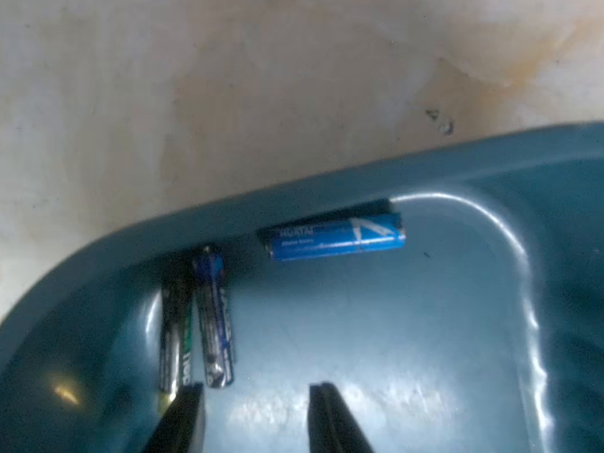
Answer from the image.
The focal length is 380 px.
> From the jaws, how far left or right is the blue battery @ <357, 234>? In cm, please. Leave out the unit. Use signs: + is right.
2.8
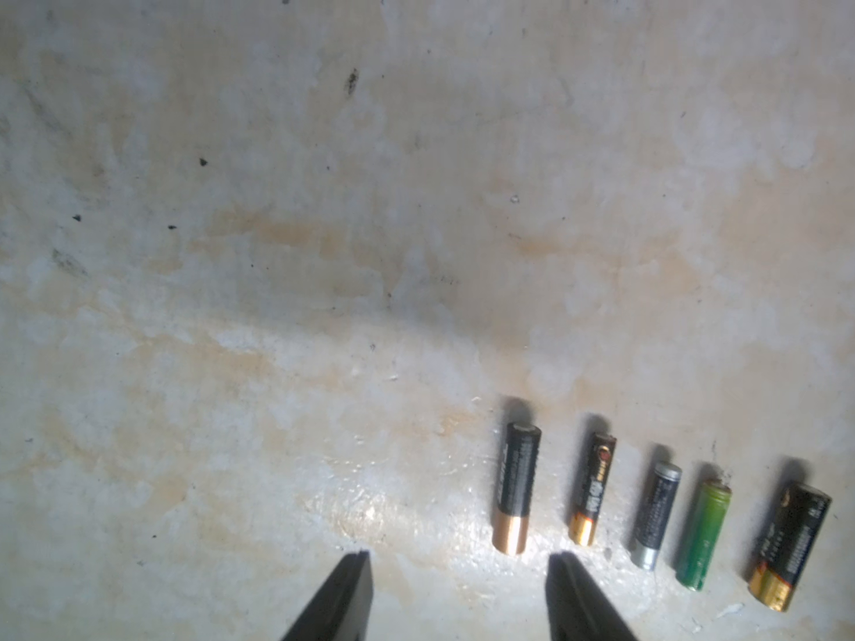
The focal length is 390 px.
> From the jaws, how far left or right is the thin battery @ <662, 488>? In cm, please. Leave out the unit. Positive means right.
7.7
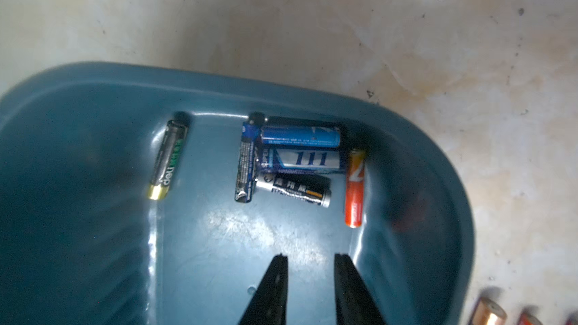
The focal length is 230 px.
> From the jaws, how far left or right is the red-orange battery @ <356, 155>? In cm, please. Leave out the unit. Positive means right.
2.5
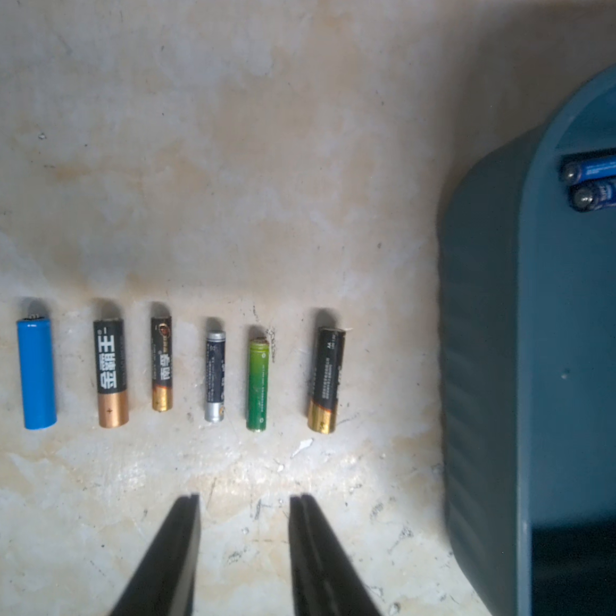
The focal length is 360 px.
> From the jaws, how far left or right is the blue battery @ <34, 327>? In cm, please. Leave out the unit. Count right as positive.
-10.0
